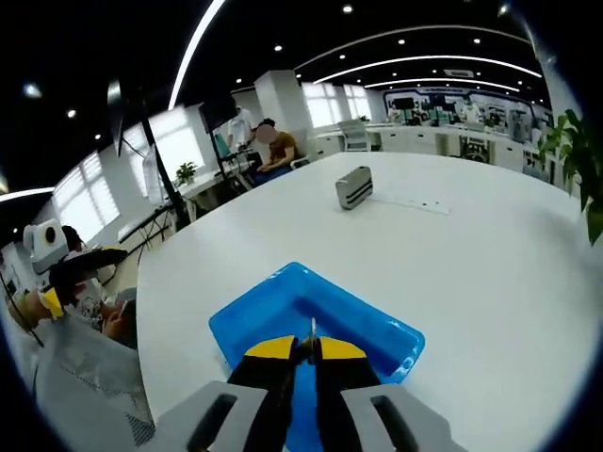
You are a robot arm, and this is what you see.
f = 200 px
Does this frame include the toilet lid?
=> No.
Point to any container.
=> (284, 301)
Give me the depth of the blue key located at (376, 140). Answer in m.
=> I can't spot any blue key.
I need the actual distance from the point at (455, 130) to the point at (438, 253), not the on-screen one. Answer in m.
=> 2.727 m.
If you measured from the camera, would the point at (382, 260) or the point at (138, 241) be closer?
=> The point at (382, 260).
